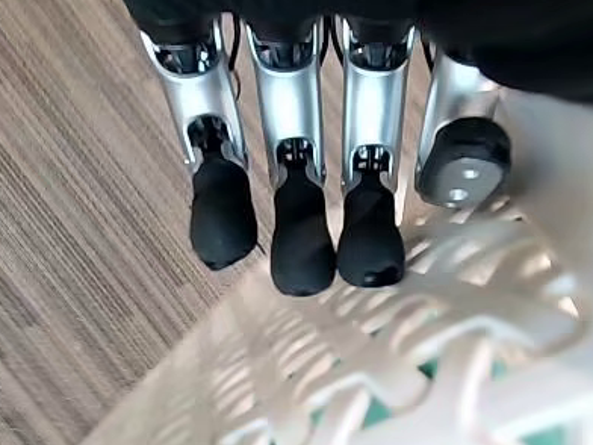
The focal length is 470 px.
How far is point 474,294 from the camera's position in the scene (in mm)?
142

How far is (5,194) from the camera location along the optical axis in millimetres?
747

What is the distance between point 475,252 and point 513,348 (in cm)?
3.7

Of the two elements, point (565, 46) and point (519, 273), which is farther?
point (519, 273)

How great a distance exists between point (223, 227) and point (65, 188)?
76.8 centimetres

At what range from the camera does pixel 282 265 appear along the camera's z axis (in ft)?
0.390

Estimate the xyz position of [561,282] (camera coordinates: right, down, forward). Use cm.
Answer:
(7.2, 1.6, 12.1)

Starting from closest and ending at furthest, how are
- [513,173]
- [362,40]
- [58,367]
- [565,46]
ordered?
[565,46] < [362,40] < [513,173] < [58,367]

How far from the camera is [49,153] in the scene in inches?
32.15

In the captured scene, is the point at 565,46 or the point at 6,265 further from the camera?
the point at 6,265

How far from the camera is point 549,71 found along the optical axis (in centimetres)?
8.5

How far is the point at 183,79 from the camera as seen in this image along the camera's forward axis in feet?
0.394

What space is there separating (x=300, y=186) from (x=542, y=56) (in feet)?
0.230

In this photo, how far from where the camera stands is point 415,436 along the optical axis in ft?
0.402

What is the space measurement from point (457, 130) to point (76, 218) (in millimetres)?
779

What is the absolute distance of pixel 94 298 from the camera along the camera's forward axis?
745mm

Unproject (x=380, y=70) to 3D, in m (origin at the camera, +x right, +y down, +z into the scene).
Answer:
(0.020, -0.036, 0.115)
